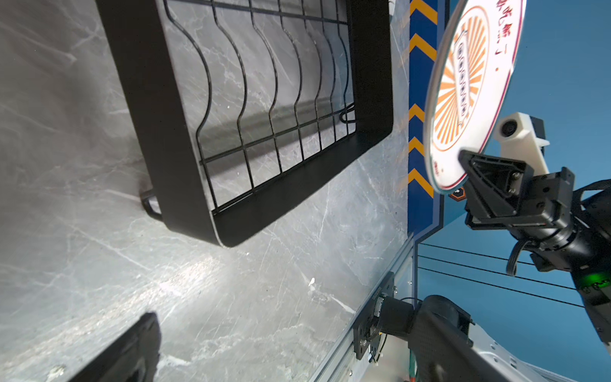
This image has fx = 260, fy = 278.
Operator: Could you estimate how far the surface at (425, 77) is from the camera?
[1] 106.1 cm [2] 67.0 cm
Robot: 2
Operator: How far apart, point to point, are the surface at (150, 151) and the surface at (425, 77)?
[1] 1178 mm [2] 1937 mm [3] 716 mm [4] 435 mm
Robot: 3
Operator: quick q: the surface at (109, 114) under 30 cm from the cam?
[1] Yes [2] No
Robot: 1
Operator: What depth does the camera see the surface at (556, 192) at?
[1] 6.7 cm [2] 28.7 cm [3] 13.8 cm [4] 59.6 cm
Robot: 2
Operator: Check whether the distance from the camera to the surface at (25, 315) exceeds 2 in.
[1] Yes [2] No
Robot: 1
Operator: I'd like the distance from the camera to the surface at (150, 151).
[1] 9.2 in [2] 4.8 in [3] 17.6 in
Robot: 2
